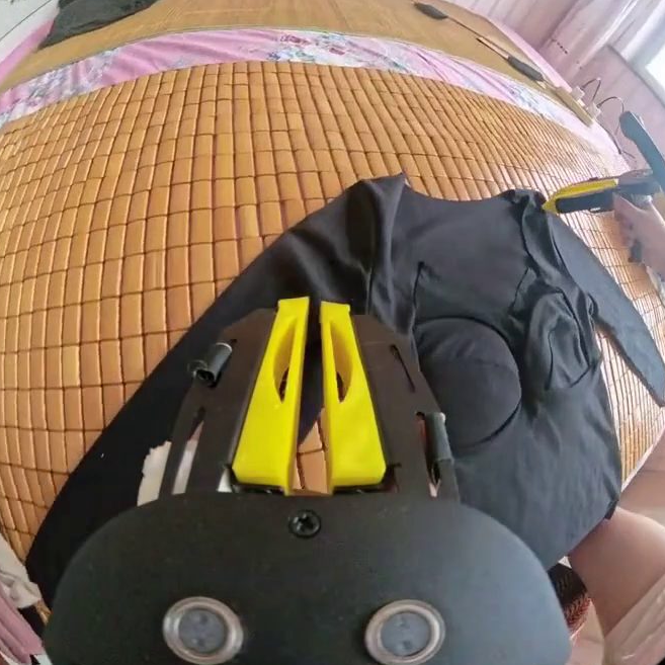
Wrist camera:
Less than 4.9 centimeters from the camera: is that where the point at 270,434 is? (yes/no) no
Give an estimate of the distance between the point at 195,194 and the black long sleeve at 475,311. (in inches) 11.2 inches
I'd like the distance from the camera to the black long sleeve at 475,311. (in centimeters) 25.5 centimeters
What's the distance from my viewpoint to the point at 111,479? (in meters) 0.161 meters
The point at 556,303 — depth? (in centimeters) 28.1 centimeters
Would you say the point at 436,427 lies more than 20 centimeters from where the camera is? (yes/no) no
